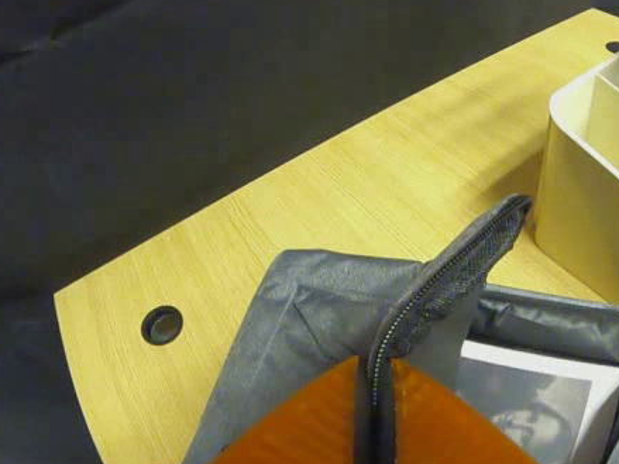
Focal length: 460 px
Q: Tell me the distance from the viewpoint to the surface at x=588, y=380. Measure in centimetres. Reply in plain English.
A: About 31.7cm from the camera.
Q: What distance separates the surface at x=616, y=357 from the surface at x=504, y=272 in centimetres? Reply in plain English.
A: roughly 17.0cm
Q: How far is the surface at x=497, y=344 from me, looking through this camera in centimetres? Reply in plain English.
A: Its depth is about 36.7cm.
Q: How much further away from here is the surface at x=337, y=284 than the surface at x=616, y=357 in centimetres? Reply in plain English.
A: Something like 13.4cm.
